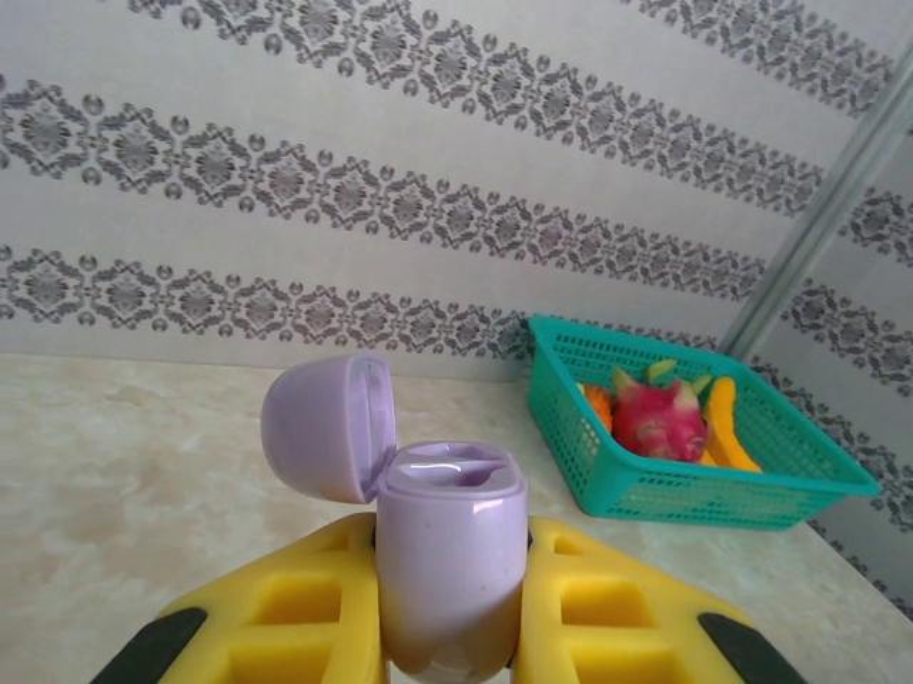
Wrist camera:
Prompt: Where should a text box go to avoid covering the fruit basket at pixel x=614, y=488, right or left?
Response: Left.

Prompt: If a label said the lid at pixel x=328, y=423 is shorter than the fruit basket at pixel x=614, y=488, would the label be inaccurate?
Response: No.

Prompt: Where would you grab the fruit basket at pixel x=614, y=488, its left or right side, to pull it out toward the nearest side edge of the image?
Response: Right.

